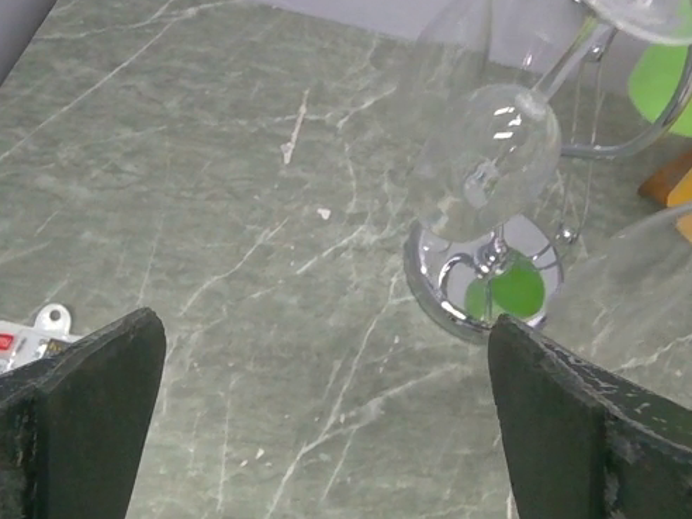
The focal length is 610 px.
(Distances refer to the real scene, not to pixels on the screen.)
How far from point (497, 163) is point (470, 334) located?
236 mm

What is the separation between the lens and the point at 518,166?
310 millimetres

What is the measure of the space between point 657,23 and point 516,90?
8.4cm

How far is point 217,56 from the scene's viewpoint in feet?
2.088

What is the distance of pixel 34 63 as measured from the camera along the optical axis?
586 millimetres

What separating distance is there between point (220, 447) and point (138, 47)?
417mm

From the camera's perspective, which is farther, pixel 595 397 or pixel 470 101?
pixel 470 101

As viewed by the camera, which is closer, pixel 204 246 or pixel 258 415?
pixel 258 415

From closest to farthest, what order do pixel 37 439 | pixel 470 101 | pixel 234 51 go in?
1. pixel 37 439
2. pixel 470 101
3. pixel 234 51

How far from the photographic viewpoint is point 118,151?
55.3cm

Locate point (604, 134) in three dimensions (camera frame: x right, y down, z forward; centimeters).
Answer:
(28.4, -13.8, 66.3)

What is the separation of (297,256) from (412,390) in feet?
0.493

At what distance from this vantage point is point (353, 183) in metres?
0.584

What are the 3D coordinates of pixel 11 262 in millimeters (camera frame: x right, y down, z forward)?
(-265, 2, 481)

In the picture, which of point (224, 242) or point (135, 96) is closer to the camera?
point (224, 242)

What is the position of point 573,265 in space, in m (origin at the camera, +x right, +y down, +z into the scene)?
(0.219, 0.005, 0.582)

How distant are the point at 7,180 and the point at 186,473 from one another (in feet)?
0.967

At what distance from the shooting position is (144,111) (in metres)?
0.581

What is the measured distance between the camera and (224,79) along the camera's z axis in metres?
0.621

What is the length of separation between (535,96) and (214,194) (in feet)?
1.078

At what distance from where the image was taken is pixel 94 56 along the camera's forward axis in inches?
23.83

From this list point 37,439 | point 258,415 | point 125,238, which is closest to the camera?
point 37,439

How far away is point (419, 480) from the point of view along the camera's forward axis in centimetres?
45.4
